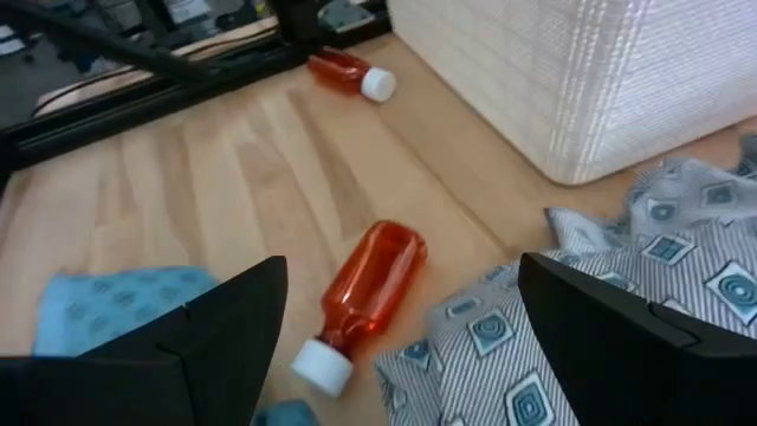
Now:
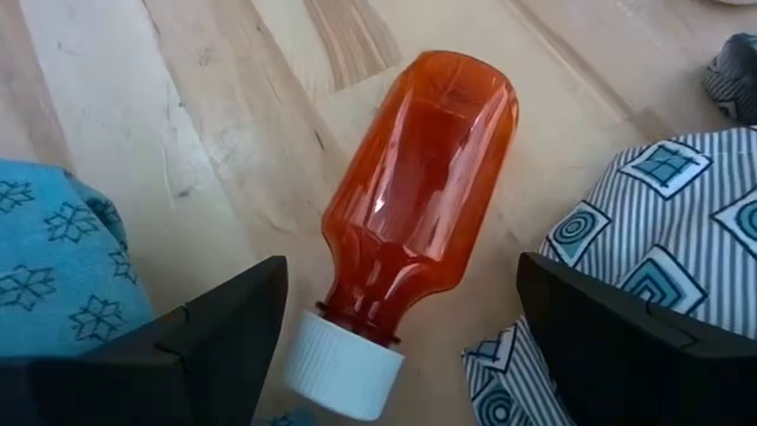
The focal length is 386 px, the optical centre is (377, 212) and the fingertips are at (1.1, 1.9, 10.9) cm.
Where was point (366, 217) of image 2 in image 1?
[342, 298]
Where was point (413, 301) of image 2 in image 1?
[360, 338]
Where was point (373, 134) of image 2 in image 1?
[348, 261]
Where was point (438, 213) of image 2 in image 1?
[379, 297]
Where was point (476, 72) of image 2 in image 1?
[398, 232]
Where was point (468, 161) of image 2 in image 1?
[397, 273]
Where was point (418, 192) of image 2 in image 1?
[369, 287]
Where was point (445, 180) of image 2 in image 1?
[384, 282]
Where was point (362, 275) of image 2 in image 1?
[336, 324]
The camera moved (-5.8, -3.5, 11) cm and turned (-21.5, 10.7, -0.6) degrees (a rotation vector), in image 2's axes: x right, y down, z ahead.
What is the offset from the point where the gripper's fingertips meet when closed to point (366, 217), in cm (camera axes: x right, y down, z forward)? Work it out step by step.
Same point in image 1: (342, 298)
Lens distortion: small
Corrected for the turn = (342, 298) rotated by (21.5, -10.7, 0.6) degrees = (267, 151)
Parallax in x = 267 - 366 = -99 px
Pixels from centre = 267 - 377 = -110 px
Depth = (focal length * move right - pixels from centre * move ahead) / parallax = (386 * (-5.8) - (-110) * 11) / (-99) = (-2238.8 - (-1210)) / (-99) = -1028.8 / (-99) = 10.4 cm
Right of the camera = (x - centre x) * depth / focal length = (366 - 377) * 10.4 / 386 = -0.3 cm
Down from the camera = (y - centre y) * depth / focal length = (217 - 212) * 10.4 / 386 = 0.1 cm
From the fingertips = (right, down, depth) - fingertips = (-0.3, 0.1, 10.4) - (1.1, 1.9, 10.9) = (-1.4, -1.8, -0.5) cm
Between the fingers? no
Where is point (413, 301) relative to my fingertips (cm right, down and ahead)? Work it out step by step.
Same point in image 1: (360, 338)
Lens distortion: small
Corrected for the turn = (360, 338) rotated by (21.5, -10.7, 0.6) degrees = (288, 189)
Parallax in x = 288 - 413 = -125 px
Pixels from centre = 288 - 377 = -89 px
Depth = (focal length * move right - pixels from centre * move ahead) / parallax = (386 * (-5.8) - (-89) * 11) / (-125) = (-2238.8 - (-979)) / (-125) = -1259.8 / (-125) = 10.1 cm
Right of the camera = (x - centre x) * depth / focal length = (413 - 377) * 10.1 / 386 = 0.9 cm
Down from the camera = (y - centre y) * depth / focal length = (301 - 212) * 10.1 / 386 = 2.3 cm
From the fingertips = (right, down, depth) - fingertips = (0.9, 2.3, 10.1) - (1.1, 1.9, 10.9) = (-0.2, 0.4, -0.8) cm
Between the fingers? yes
